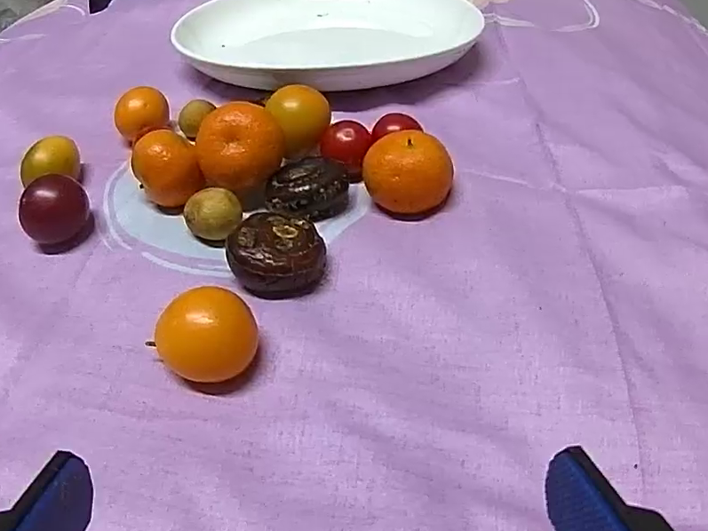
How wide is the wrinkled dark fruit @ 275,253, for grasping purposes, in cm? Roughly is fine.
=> around 4 centimetres
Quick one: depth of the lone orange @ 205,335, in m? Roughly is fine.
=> around 0.19 metres
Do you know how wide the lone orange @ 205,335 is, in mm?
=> around 37 millimetres
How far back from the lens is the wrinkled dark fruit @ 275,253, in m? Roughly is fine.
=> around 0.22 metres
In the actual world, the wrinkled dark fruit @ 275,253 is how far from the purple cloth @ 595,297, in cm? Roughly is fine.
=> around 14 centimetres
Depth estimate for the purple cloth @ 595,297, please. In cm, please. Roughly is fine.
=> around 21 centimetres
